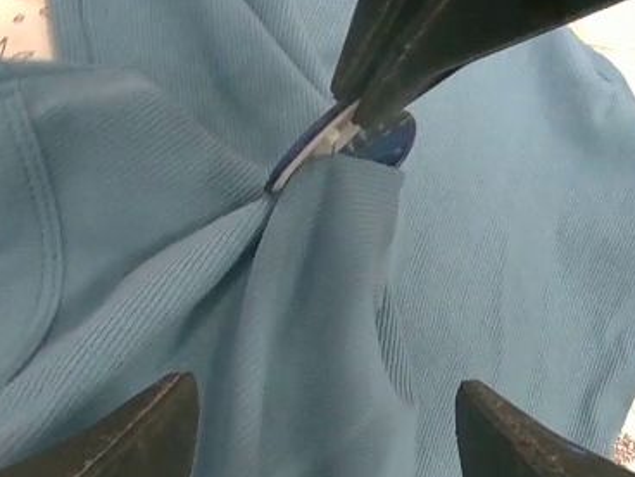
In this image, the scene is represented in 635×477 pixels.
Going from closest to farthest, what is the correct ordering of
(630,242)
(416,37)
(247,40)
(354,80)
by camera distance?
(416,37) → (354,80) → (247,40) → (630,242)

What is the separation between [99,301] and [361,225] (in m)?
0.072

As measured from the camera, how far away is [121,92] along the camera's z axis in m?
0.184

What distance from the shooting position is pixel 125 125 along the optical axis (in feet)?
0.600

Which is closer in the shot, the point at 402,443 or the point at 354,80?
the point at 354,80

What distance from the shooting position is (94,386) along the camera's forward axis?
0.157 metres

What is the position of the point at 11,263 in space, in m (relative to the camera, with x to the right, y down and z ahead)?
(-0.077, 0.006, 0.171)

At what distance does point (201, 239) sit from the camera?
179 mm

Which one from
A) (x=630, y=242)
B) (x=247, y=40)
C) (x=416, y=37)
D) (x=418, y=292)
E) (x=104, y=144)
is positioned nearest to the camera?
(x=416, y=37)

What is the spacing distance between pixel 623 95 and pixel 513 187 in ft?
0.243

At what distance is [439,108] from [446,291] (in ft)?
0.248

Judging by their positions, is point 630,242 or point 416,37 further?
point 630,242

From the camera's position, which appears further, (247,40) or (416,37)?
(247,40)

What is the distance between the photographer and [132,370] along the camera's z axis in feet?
0.550

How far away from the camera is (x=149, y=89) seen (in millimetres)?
188

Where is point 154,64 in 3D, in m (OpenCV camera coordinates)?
(-0.049, -0.052, 0.210)

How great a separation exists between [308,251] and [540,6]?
100 millimetres

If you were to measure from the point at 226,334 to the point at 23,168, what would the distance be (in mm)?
66

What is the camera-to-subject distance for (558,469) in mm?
87

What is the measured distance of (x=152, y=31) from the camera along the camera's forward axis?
0.211 m

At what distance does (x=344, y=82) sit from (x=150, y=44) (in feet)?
0.261

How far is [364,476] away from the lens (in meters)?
0.183

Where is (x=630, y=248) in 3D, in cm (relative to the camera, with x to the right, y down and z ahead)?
(13.6, 0.4, 29.0)
